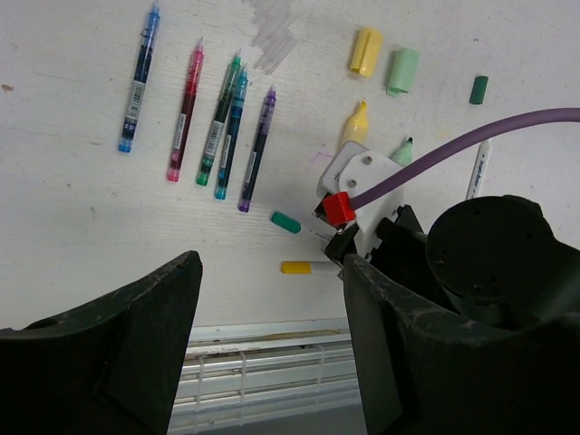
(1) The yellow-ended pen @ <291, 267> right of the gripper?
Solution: Yes
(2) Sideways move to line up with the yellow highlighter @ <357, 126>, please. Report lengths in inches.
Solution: 3.1 inches to the right
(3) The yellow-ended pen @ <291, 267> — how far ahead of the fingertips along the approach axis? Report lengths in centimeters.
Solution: About 12.1 centimeters
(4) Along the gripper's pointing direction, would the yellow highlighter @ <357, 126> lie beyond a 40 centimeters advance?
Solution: No
